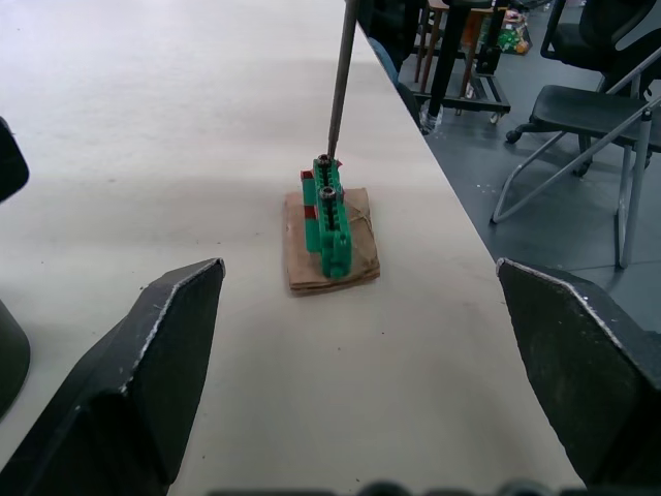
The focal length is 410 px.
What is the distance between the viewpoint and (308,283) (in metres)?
0.12

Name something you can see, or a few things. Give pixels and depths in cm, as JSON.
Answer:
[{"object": "small green screw holder", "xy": [328, 221], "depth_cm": 12.6}]

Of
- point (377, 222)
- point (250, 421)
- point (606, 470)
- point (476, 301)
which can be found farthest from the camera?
point (377, 222)

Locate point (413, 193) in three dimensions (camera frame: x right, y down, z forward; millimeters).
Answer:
(34, -21, 165)

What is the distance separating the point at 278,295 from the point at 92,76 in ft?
0.72

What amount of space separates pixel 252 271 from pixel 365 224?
4.2 cm

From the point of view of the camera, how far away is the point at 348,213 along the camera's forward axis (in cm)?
14.5

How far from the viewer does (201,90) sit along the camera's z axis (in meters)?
0.24

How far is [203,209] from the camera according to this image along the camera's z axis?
0.493 ft

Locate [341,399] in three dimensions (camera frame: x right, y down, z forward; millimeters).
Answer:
(3, 36, 95)

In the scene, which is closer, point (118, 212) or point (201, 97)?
point (118, 212)

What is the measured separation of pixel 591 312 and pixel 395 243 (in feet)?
0.25

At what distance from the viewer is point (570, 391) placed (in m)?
0.07

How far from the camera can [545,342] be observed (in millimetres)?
80

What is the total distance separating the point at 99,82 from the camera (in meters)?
0.24

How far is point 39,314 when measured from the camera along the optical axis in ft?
0.36

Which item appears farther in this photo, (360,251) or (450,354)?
(360,251)

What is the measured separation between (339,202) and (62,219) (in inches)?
3.81
